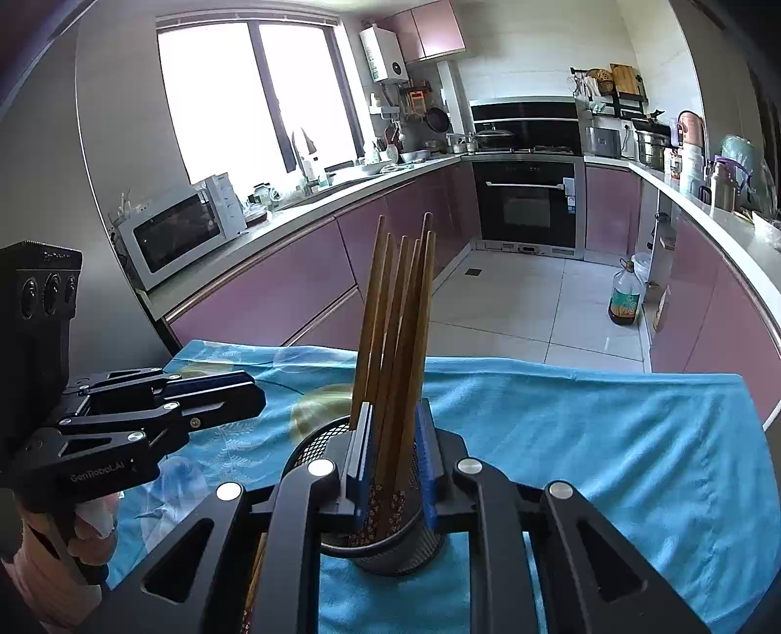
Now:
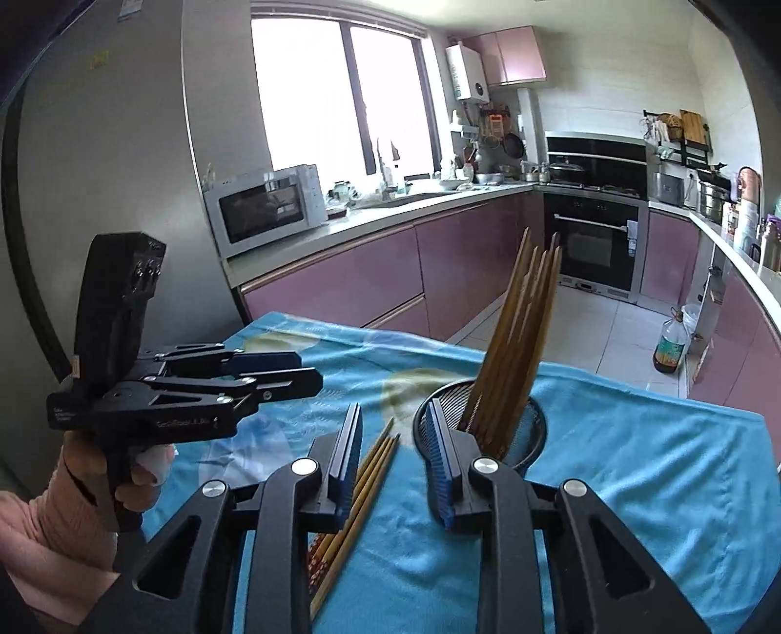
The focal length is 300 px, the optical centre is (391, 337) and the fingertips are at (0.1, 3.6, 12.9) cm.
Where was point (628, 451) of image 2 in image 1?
[579, 454]
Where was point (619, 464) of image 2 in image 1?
[568, 472]
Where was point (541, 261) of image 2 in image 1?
[413, 252]
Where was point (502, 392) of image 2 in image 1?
[383, 424]
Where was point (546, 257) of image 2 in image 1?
[418, 246]
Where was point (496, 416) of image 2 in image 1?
[381, 455]
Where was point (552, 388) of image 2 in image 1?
[479, 389]
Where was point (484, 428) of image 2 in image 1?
[372, 472]
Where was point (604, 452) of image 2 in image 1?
[548, 460]
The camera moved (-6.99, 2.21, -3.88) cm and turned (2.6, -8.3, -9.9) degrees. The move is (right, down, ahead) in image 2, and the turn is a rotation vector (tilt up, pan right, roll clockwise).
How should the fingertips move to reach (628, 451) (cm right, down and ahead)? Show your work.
Same point in image 1: (579, 454)
Lens distortion: too large to triangulate
Depth ≈ 21.4 cm
Right of the camera ≈ 23.7 cm
Down from the camera ≈ 11.4 cm
Offset = (right, down, depth) − fingertips = (23.7, 11.4, 21.4) − (0.1, 3.6, 12.9) = (23.6, 7.8, 8.5) cm
Between the fingers? no
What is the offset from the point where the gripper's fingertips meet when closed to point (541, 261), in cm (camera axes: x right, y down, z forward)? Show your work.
Same point in image 1: (413, 252)
Lens distortion: too large to triangulate
Depth ≈ 18.9 cm
Right of the camera ≈ 10.6 cm
Down from the camera ≈ -5.4 cm
Offset = (right, down, depth) − fingertips = (10.6, -5.4, 18.9) − (0.1, 3.6, 12.9) = (10.5, -9.0, 6.0) cm
Between the fingers? no
